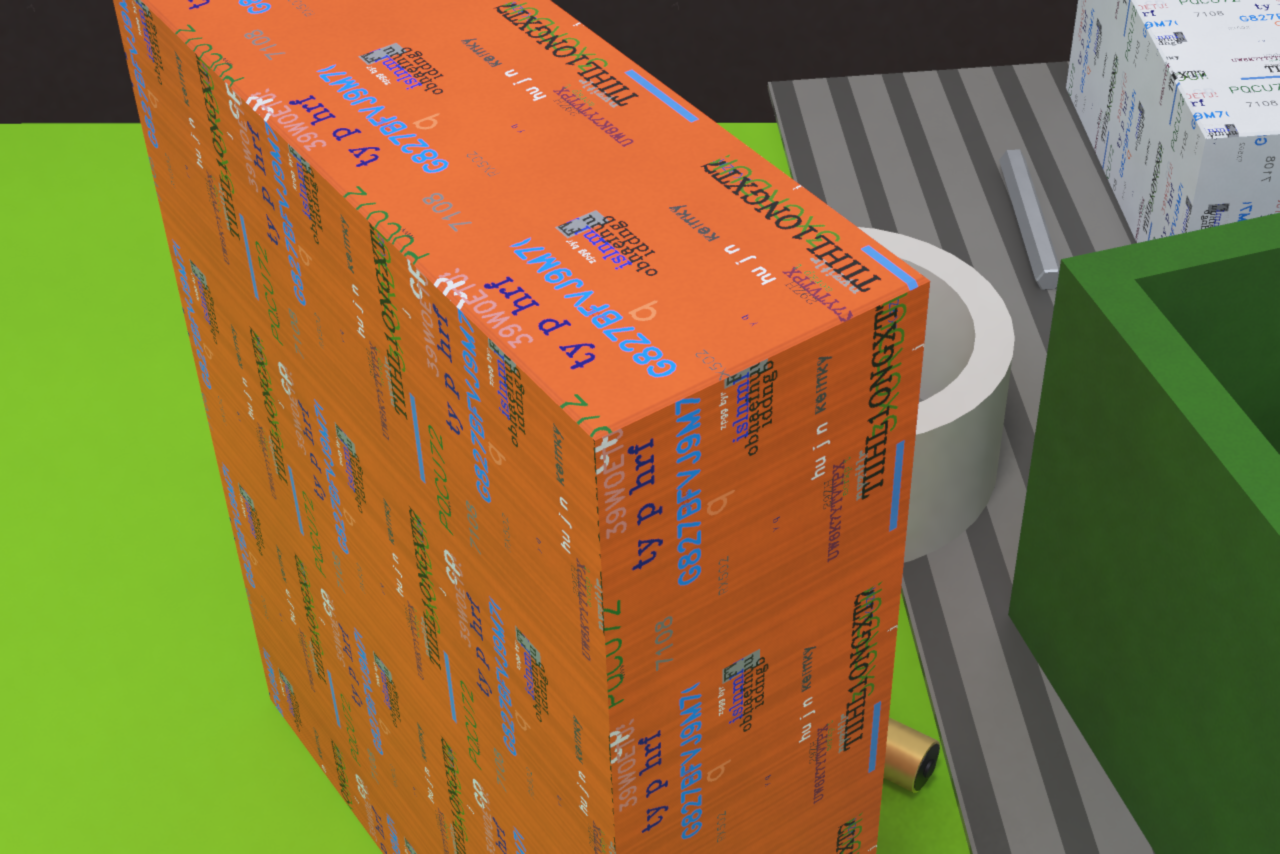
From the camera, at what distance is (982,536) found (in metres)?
0.556

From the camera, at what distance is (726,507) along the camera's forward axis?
29.9 centimetres

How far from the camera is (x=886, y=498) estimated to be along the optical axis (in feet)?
1.061

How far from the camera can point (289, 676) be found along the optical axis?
1.606ft

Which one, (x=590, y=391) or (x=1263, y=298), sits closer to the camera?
(x=590, y=391)

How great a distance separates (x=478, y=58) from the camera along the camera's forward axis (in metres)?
0.347

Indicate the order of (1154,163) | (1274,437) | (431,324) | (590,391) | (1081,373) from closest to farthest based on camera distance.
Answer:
1. (590,391)
2. (431,324)
3. (1081,373)
4. (1274,437)
5. (1154,163)

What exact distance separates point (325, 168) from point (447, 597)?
0.082 m

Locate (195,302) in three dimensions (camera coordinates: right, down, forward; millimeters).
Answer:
(-95, -27, 421)

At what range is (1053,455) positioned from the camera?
48.2cm

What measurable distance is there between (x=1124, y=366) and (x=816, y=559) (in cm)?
14.2

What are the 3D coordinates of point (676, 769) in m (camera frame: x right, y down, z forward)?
(0.006, 0.058, 0.331)

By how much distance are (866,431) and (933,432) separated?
214mm

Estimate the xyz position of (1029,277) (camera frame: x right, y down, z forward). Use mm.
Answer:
(128, -49, 645)

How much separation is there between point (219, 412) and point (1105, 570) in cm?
21.0

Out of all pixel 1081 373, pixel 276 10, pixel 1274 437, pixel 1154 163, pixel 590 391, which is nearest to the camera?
pixel 590 391

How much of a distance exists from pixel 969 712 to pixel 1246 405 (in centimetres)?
10.5

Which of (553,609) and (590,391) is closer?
(590,391)

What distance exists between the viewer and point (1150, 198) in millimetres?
639

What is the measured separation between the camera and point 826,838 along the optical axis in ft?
1.236

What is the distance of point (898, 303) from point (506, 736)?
0.385 feet

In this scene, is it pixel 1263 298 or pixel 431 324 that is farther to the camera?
pixel 1263 298

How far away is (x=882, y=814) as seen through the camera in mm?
488
